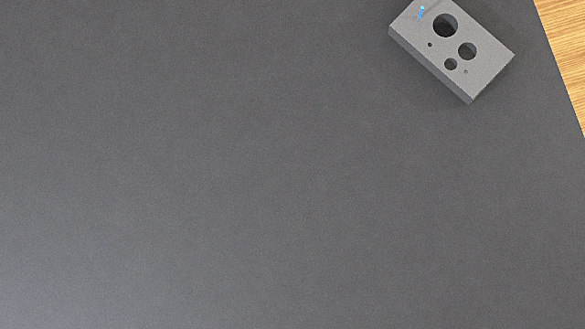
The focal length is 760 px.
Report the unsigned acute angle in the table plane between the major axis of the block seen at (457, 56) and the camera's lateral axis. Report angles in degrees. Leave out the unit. 44
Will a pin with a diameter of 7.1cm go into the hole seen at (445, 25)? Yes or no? no
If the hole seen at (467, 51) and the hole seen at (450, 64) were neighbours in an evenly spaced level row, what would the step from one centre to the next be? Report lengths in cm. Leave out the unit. 3.2
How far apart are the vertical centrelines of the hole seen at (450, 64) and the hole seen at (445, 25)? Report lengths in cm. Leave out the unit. 6.1
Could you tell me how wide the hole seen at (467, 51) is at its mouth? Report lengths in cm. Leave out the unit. 2.8
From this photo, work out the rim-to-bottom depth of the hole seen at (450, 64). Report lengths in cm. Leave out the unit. 2.0
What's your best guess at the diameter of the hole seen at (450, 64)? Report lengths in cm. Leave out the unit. 1.9
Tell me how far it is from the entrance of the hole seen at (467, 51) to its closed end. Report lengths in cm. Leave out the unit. 2.9
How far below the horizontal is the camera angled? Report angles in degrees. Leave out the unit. 80
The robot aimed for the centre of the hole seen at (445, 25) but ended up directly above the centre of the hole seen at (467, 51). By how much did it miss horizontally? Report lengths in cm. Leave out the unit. 5.2
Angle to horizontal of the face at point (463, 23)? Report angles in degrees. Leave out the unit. 0
